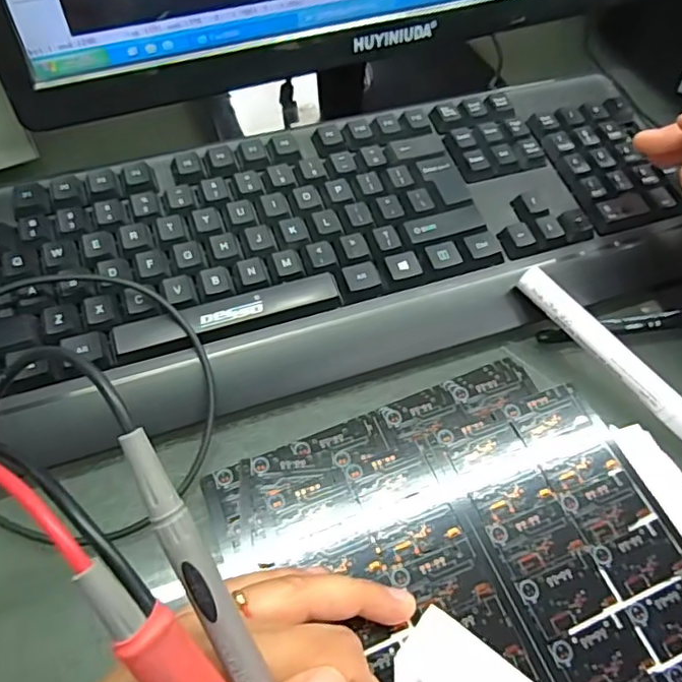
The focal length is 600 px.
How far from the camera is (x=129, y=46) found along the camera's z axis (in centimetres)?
31.3

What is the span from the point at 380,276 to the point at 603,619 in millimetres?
183

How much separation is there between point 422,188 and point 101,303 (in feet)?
0.612

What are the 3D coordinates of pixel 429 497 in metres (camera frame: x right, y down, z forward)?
(0.039, 0.069, 0.272)

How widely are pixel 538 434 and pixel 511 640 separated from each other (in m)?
0.092

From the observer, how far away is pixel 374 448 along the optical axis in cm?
28.4

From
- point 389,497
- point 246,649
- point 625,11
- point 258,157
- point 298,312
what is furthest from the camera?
point 625,11

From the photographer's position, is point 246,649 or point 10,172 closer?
point 246,649

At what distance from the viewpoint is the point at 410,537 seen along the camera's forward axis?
262mm

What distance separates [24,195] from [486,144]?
0.267 metres

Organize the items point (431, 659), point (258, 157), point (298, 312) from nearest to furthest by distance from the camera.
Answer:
point (431, 659)
point (298, 312)
point (258, 157)

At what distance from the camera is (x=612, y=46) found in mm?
496

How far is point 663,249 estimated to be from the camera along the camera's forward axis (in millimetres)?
365

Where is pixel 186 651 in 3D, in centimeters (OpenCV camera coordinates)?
(-3.9, 7.7, 15.4)

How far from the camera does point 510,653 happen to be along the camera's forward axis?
240mm

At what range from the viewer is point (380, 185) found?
1.130 feet

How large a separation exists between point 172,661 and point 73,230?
0.767 feet

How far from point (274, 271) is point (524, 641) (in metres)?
0.200

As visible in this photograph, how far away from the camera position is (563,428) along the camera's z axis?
0.294 meters

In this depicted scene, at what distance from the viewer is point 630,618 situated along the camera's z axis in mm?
250

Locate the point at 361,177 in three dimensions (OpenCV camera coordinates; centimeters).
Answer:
(1.2, -9.5, 34.6)

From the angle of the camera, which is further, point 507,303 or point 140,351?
point 507,303

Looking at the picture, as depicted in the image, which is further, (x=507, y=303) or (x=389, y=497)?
(x=507, y=303)
